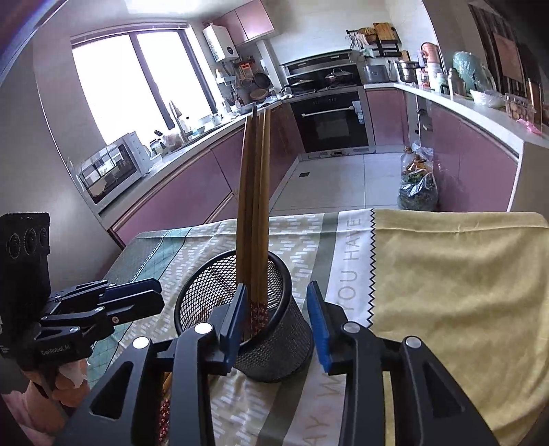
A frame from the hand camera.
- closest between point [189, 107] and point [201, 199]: Point [201, 199].
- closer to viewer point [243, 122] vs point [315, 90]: Point [243, 122].
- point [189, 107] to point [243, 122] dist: 89 centimeters.
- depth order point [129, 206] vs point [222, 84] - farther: Point [222, 84].
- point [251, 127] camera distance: 14 centimeters.
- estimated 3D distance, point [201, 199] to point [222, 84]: 173 centimeters.
